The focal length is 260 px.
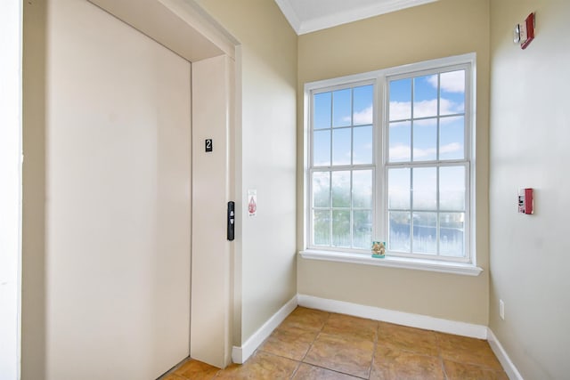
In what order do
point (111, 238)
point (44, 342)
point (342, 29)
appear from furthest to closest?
point (342, 29) > point (111, 238) > point (44, 342)

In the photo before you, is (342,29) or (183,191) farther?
(342,29)

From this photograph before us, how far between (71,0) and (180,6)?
500 mm

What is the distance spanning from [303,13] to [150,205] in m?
2.41

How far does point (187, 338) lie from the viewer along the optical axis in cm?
194

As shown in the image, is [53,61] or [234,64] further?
[234,64]

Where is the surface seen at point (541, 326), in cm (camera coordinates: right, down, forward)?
(139, 74, 142)

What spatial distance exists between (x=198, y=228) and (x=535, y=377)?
2.22 metres

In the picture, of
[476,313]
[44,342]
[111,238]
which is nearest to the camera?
[44,342]

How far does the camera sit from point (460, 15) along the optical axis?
233 centimetres

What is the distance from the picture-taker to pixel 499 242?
2008mm

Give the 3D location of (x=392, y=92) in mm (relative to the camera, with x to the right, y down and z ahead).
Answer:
(1079, -976, 2639)

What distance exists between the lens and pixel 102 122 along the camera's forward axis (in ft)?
4.59

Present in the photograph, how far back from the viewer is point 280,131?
8.28ft

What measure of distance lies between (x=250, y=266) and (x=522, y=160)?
1967 mm

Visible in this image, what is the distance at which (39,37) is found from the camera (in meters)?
1.16

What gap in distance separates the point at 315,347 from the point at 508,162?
2.00m

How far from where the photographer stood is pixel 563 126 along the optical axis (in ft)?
4.17

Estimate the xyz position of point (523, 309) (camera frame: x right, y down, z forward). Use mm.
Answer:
(1481, 742, 1632)

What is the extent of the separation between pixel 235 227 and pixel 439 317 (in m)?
2.00

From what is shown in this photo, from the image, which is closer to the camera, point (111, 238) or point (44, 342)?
point (44, 342)

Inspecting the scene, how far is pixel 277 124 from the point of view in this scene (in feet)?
8.11

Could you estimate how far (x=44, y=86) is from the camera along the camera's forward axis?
1.17 metres
